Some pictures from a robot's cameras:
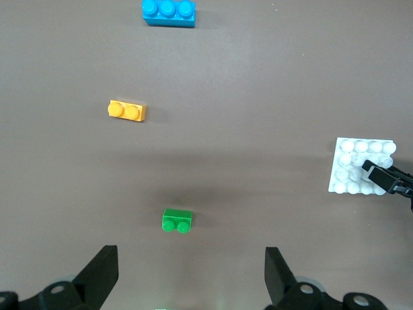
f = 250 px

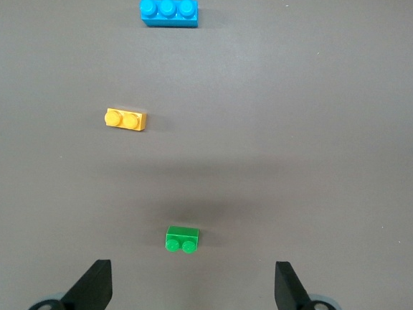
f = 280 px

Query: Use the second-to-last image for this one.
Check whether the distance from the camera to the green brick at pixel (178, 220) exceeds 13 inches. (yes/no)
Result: yes
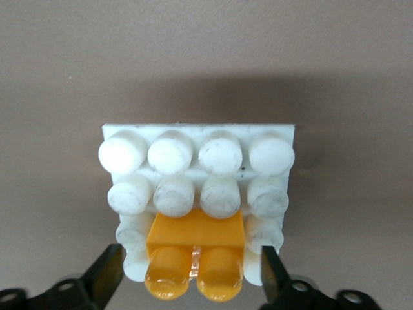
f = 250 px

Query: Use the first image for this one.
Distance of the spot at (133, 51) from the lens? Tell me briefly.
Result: About 19.7 inches from the camera.
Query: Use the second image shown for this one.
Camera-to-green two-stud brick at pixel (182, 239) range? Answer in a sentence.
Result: It's about 21.6 inches away.
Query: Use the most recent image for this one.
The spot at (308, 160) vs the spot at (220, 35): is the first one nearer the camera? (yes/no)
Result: no
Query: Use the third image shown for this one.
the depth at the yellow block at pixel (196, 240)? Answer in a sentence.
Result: The yellow block at pixel (196, 240) sits about 6.1 inches away.
